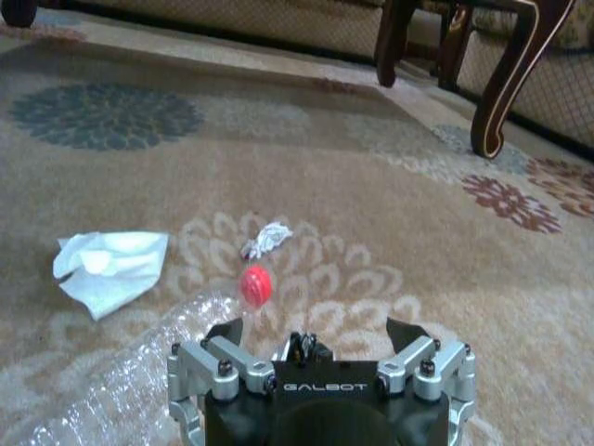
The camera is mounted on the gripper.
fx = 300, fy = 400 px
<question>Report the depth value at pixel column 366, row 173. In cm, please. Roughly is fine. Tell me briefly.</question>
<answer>Somewhere near 66 cm.</answer>
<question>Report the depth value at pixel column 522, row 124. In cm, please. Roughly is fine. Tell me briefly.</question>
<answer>Somewhere near 131 cm.</answer>
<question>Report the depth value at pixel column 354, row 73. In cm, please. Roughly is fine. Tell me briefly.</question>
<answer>Somewhere near 156 cm.</answer>
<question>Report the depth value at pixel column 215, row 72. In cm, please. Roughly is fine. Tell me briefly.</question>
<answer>Somewhere near 107 cm.</answer>
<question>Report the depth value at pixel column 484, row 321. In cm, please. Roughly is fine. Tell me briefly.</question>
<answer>Somewhere near 39 cm.</answer>
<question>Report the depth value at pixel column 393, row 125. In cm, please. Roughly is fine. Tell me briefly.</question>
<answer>Somewhere near 97 cm.</answer>
